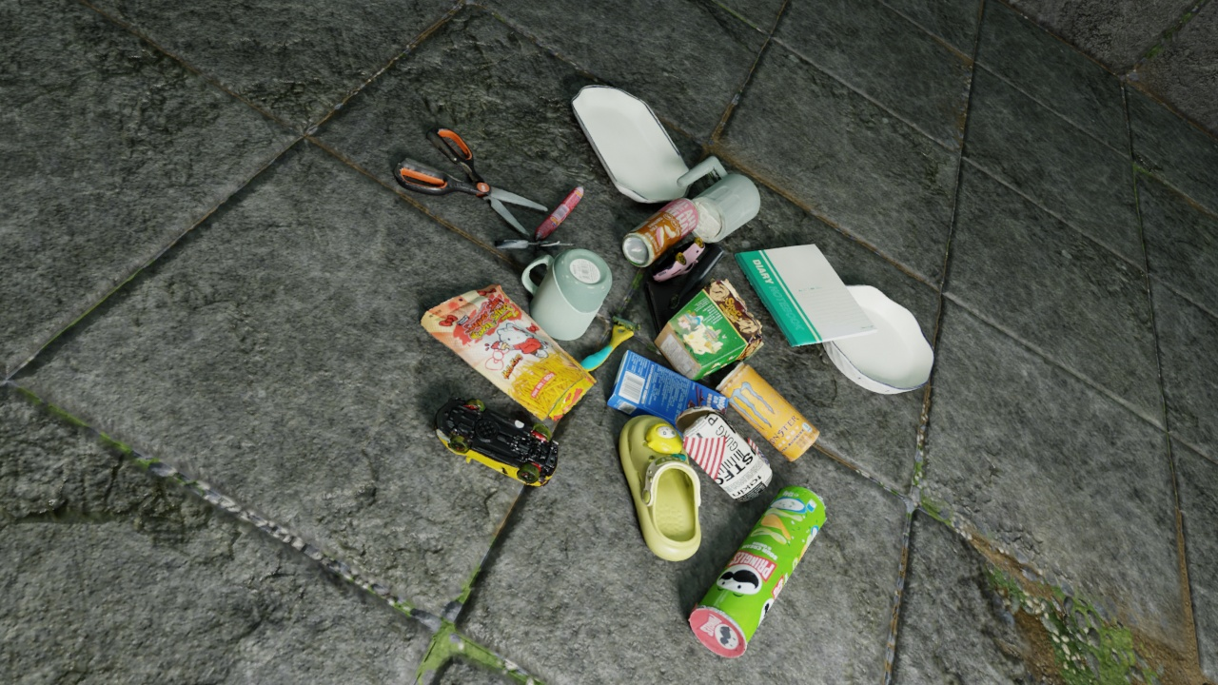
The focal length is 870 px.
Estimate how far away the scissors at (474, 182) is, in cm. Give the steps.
Edges: (394, 169), (547, 210)
True span across the view ≈ 23.0 cm
Span in pixels = √((547 − 394)² + (210 − 169)²) = 158 px
Depth = focal length × true span ÷ span in pixels = 870 × 23.0 ÷ 158 = 126.6 cm
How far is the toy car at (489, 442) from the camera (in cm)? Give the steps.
Edges: (436, 414), (557, 463)
True span across the view ≈ 15.2 cm
Span in pixels = √((557 − 436)² + (463 − 414)²) = 131 px
Depth = focal length × true span ÷ span in pixels = 870 × 15.2 ÷ 131 = 100.9 cm
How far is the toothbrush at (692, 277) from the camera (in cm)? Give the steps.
Edges: (719, 245), (671, 309)
True span across the view ≈ 12.0 cm
Span in pixels = √((719 − 671)² + (309 − 245)²) = 80 px
Depth = focal length × true span ÷ span in pixels = 870 × 12.0 ÷ 80 = 130.5 cm
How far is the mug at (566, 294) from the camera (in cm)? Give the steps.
Edges: (568, 248), (567, 340)
True span across the view ≈ 12.1 cm
Span in pixels = √((568 − 567)² + (340 − 248)²) = 92 px
Depth = focal length × true span ÷ span in pixels = 870 × 12.1 ÷ 92 = 114.4 cm
